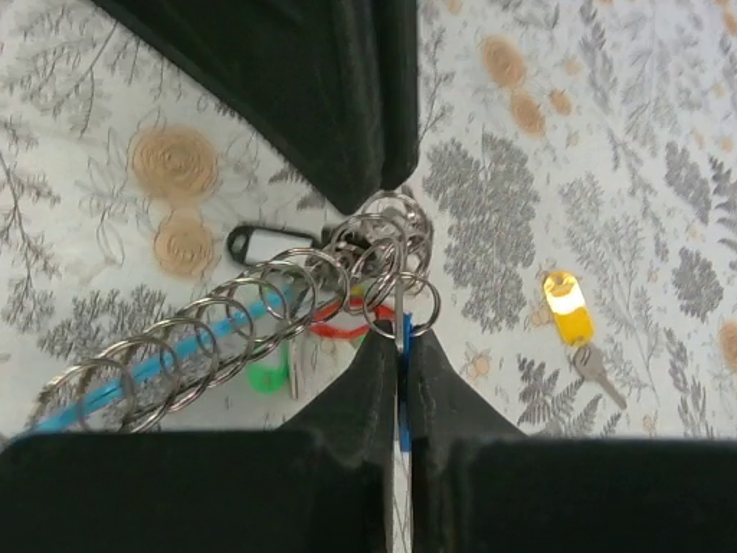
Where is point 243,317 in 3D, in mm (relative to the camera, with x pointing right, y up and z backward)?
(-56, -19, -261)

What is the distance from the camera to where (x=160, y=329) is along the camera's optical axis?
0.794 feet

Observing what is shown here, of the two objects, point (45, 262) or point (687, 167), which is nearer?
point (45, 262)

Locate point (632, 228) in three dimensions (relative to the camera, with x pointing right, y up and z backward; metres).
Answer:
(0.195, 0.036, -0.402)

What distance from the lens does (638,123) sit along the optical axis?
436 millimetres

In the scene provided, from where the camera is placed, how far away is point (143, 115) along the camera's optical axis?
26.7 cm

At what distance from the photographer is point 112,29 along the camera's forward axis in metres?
0.270

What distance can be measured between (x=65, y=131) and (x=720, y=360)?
450mm

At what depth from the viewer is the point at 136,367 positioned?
241mm

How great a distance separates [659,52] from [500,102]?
0.700ft

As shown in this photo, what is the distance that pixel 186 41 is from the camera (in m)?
0.113

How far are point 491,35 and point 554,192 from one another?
0.118 meters

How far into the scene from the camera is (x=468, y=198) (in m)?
0.341

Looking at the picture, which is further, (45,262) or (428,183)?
(428,183)

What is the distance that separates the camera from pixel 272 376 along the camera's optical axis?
0.868 feet

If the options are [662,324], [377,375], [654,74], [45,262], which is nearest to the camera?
[377,375]

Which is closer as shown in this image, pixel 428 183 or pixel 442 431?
pixel 442 431

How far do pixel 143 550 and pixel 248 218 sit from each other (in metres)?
0.254

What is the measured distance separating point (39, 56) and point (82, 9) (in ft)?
0.107

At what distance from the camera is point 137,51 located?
0.894 ft

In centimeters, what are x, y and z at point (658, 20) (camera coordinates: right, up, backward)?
(26.3, 23.2, -48.6)

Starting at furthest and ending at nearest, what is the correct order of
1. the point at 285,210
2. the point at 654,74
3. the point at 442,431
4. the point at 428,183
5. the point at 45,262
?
the point at 654,74 > the point at 428,183 > the point at 285,210 > the point at 45,262 > the point at 442,431

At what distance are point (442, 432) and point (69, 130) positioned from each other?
0.784ft
